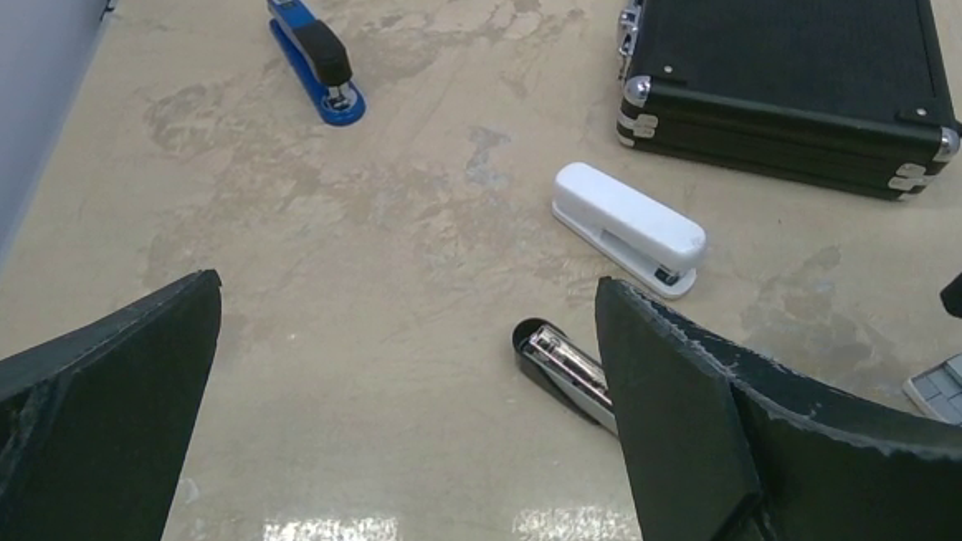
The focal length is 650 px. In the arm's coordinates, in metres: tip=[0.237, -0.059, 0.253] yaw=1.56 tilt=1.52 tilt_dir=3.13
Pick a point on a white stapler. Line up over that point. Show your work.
White stapler: pixel (652, 240)
Where the gripper would land: (462, 516)
Gap right in the image ≈ 0.119 m
Gap up in the image ≈ 0.135 m
Image right, in the arm's axes = (cos(yaw), sin(yaw)) = (cos(1.56), sin(1.56)) = (0.011, 1.000)
Image up, in the arm's axes = (-sin(yaw), cos(yaw)) = (-1.000, 0.011)
Move = gap right * image right + gap up * image up = 0.119 * (0.011, 1.000) + 0.135 * (-1.000, 0.011) = (-0.134, 0.120) m
Goal = tip + move = (0.237, -0.059) + (-0.134, 0.120) = (0.103, 0.061) m
Length of the move = sqrt((-0.134)^2 + 0.120^2) = 0.180 m
Lined up before moving (within 0.02 m)? 0.180 >= 0.02, so no
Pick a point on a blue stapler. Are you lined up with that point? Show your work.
Blue stapler: pixel (313, 50)
Where the gripper would land: (462, 516)
Gap right in the image ≈ -0.099 m
Gap up in the image ≈ 0.307 m
Image right, in the arm's axes = (cos(yaw), sin(yaw)) = (cos(1.56), sin(1.56)) = (0.011, 1.000)
Image up, in the arm's axes = (-sin(yaw), cos(yaw)) = (-1.000, 0.011)
Move = gap right * image right + gap up * image up = -0.099 * (0.011, 1.000) + 0.307 * (-1.000, 0.011) = (-0.308, -0.096) m
Goal = tip + move = (0.237, -0.059) + (-0.308, -0.096) = (-0.071, -0.155) m
Length of the move = sqrt((-0.308)^2 + (-0.096)^2) = 0.323 m
Lined up (within 0.02 m)? 0.323 >= 0.02, so no
